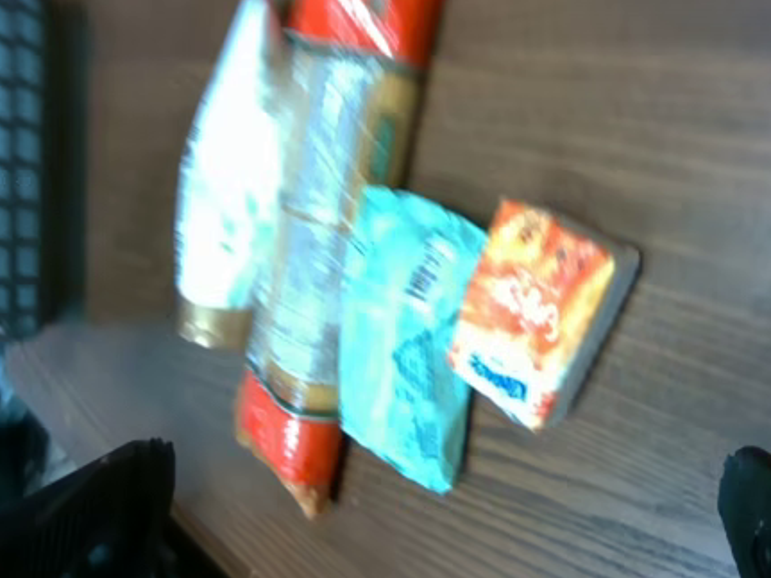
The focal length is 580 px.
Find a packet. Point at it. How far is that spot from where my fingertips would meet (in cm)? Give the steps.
Where the fingertips would meet: pixel (446, 473), depth ≈ 9.5 cm
Packet: pixel (553, 278), depth ≈ 21.1 cm
Forward = object depth - fingertip depth = 21.1 - 9.5 = 11.6 cm
Right of the fingertips ≈ 3.9 cm
Down from the fingertips ≈ -2.8 cm
Straight-line distance = sqrt(forward^2 + right^2 + down^2) = sqrt(11.6^2 + 3.9^2 + (-2.8)^2) = 12.6 cm
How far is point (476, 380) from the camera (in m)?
0.232
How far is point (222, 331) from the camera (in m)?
0.349
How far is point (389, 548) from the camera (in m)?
0.310
